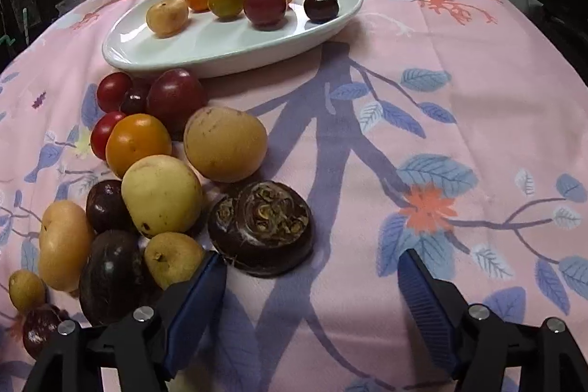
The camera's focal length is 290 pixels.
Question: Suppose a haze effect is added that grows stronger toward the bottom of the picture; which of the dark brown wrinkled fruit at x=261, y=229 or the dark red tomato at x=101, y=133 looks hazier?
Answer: The dark brown wrinkled fruit

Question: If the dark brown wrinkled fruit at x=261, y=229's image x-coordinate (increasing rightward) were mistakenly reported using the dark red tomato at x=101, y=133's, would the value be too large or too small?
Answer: Too small

